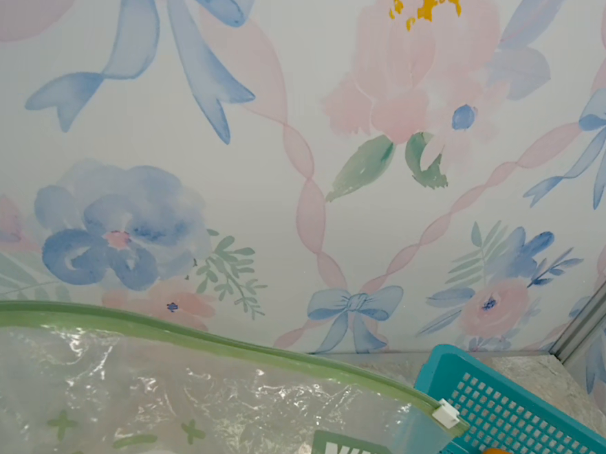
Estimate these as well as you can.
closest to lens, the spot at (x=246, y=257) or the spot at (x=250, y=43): the spot at (x=250, y=43)
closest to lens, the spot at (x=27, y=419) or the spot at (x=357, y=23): the spot at (x=27, y=419)
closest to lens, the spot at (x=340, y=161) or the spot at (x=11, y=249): the spot at (x=11, y=249)
